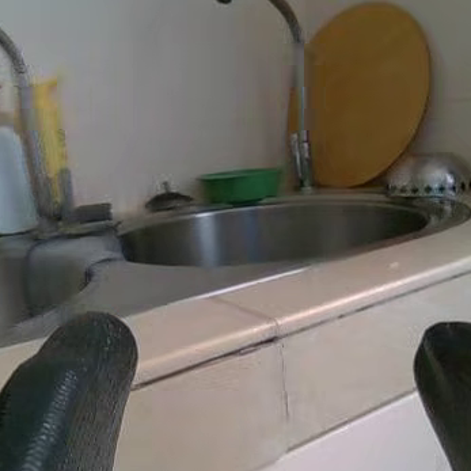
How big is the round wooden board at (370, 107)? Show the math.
Physical span ≈ 28.1 cm
Opposite edges: (365, 3), (375, 178)
Span in the image = √((375 − 365)² + (178 − 3)²) = 175 px
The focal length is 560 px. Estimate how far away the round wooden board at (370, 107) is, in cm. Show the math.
Distance from the camera = focal length × physical span / span in the image = 560 × 28.1 / 175 = 89.9 cm
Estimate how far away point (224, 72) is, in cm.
93.1
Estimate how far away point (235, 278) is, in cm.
40.8
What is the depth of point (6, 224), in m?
0.717
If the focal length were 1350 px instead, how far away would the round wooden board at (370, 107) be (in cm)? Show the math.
Distance from the camera = focal length × physical span / span in the image = 1350 × 28.1 / 175 = 216.8 cm
